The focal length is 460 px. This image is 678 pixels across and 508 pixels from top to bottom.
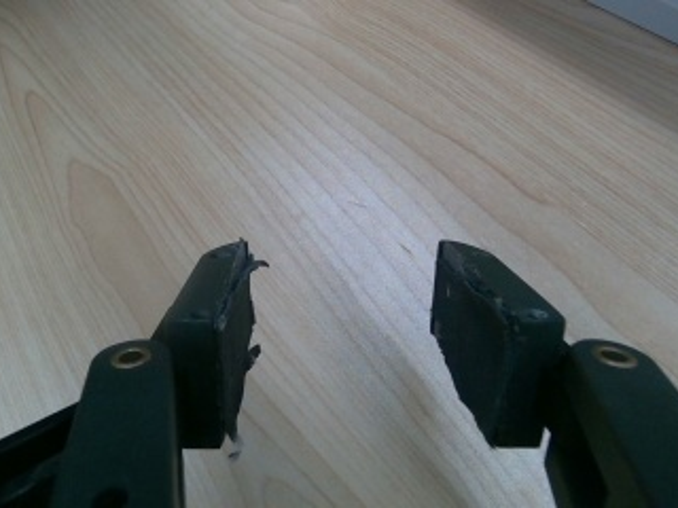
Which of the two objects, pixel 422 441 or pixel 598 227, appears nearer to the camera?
pixel 422 441

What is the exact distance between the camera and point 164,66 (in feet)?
0.71

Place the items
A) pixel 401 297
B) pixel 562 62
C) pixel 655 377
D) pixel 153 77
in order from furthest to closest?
pixel 153 77, pixel 562 62, pixel 401 297, pixel 655 377

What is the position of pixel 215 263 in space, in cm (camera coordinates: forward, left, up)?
(8.9, 2.4, -0.2)

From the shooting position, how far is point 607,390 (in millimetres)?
64

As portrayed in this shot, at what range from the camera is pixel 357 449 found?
13.7cm

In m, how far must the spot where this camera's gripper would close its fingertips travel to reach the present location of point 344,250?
0.05

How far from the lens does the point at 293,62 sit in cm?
20.8

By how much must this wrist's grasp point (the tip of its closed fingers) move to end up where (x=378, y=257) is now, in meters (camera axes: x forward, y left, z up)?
(0.050, -0.013, 0.005)

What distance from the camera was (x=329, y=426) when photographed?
141 millimetres

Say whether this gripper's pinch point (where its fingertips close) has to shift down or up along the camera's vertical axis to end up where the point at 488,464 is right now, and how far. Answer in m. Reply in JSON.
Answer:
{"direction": "down", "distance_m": 0.053}

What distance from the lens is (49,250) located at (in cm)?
17.8

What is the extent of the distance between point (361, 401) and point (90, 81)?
0.652 ft

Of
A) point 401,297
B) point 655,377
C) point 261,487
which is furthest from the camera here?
point 401,297

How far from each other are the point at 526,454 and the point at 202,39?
0.22 m

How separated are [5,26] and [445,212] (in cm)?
26.5

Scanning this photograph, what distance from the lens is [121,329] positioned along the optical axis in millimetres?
161

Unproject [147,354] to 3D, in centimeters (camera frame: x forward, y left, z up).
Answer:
(6.8, 2.9, -1.5)

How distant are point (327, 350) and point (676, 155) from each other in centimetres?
14.0

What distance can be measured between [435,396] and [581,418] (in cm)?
8.0

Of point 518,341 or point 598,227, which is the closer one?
point 518,341

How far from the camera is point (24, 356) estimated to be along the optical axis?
0.524 feet

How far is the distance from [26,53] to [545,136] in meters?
0.26

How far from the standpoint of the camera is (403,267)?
0.16 meters

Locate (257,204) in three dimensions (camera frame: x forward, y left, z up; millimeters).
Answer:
(177, 32, 19)

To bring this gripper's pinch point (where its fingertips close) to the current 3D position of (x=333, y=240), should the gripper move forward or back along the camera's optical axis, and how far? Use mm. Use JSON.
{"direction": "forward", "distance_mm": 55}
